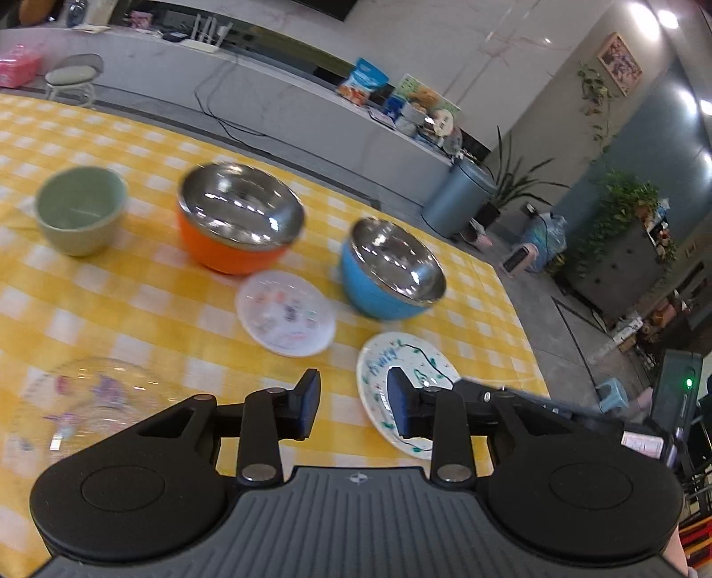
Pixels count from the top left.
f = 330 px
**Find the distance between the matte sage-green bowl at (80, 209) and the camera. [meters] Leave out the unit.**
0.224

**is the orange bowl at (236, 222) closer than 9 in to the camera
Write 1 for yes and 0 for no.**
0

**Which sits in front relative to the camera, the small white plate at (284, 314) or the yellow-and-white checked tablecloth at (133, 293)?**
yellow-and-white checked tablecloth

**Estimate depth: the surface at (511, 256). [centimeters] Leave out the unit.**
181.8

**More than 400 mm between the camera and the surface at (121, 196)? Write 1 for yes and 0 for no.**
0

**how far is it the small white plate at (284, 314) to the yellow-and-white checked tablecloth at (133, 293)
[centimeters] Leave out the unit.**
14.1

